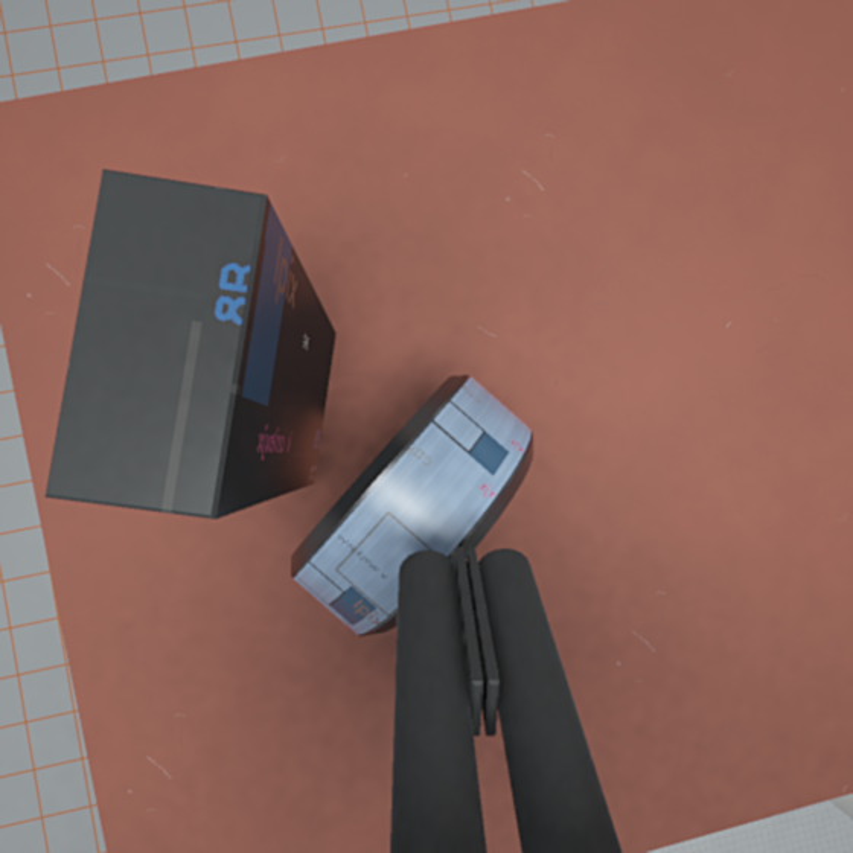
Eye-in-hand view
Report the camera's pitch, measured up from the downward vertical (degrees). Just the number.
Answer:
4
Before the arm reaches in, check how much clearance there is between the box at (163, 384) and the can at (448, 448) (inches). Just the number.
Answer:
0.5
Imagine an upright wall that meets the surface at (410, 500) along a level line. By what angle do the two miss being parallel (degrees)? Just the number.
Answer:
87
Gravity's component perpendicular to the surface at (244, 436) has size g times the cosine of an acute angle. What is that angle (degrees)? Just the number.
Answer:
90
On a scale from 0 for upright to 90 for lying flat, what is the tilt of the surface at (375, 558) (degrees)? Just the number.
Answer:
67
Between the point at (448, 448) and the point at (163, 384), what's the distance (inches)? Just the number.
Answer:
2.7
